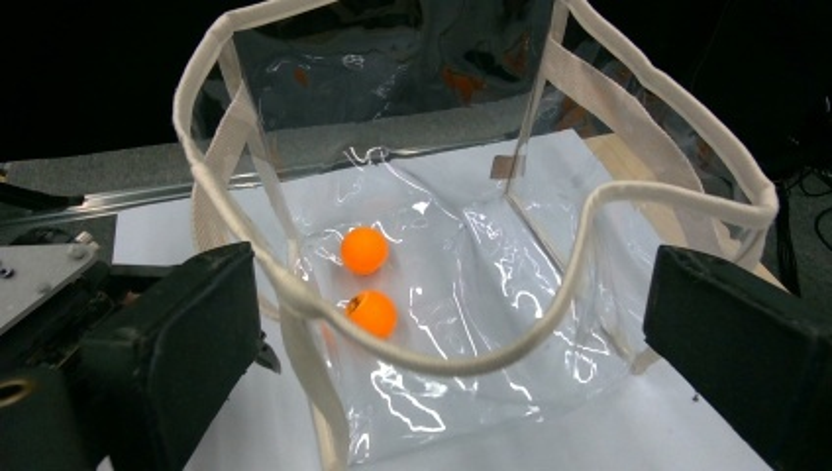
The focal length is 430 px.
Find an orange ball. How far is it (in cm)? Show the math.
Position in the image: (362, 246)
Endpoints: (342, 251), (387, 251)
Size in the image = 387 - 342 = 45 px
Real size: about 3.9 cm
Distance from the camera = focal length * real size / size in the image = 430 * 3.9 / 45 = 37.3 cm
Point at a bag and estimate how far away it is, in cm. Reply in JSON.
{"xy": [405, 112], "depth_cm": 36.9}
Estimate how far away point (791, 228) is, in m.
1.272
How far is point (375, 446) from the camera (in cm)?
29.2
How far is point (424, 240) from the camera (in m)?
0.397
